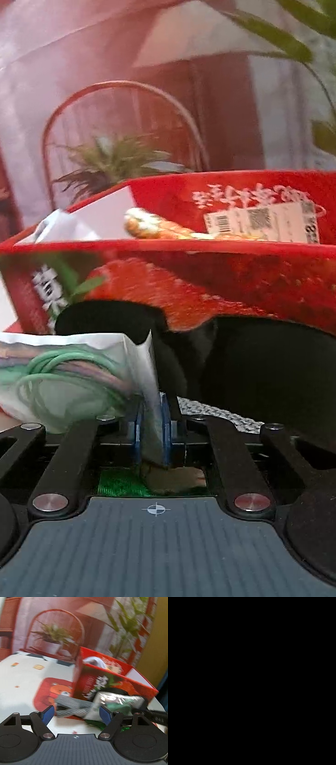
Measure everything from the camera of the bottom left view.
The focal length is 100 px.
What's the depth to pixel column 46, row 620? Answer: Somewhere near 0.508 m.
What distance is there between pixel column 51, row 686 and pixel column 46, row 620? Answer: Roughly 0.498 m in a straight line.
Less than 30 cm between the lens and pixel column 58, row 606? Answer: no
